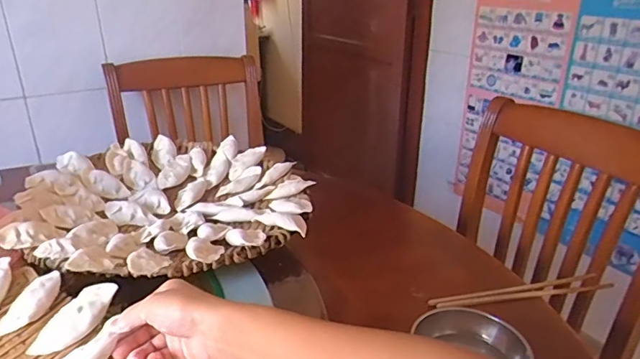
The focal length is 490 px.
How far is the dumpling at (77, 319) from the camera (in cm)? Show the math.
Opposite edges: (35, 355), (116, 284)
True size ≈ 9.8 cm
Size in the image = √((116 - 35)² + (355 - 284)²) = 108 px
Distance from the camera = focal length × true size / size in the image = 490 × 9.8 / 108 = 44.5 cm
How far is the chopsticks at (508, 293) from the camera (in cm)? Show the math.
Opposite edges: (438, 308), (613, 283)
True size ≈ 23.2 cm
Size in the image = √((613 - 438)² + (308 - 283)²) = 177 px
Distance from the camera = focal length × true size / size in the image = 490 × 23.2 / 177 = 64.2 cm
